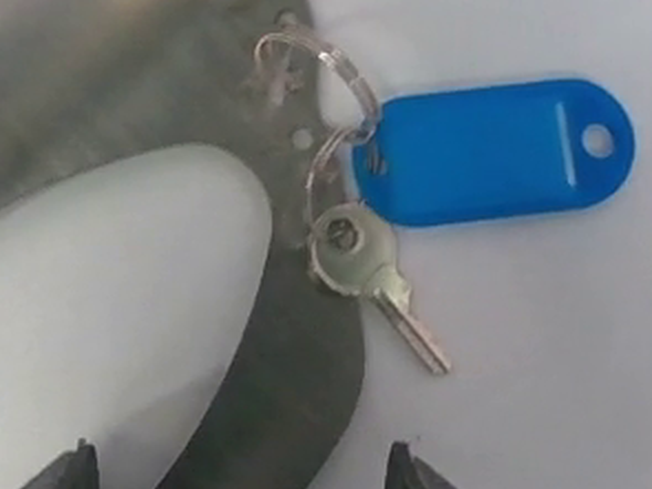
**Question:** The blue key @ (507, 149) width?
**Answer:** 0.022 meters

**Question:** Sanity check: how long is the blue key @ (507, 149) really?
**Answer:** 0.049 meters

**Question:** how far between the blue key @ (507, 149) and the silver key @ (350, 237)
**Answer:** 0.031 meters

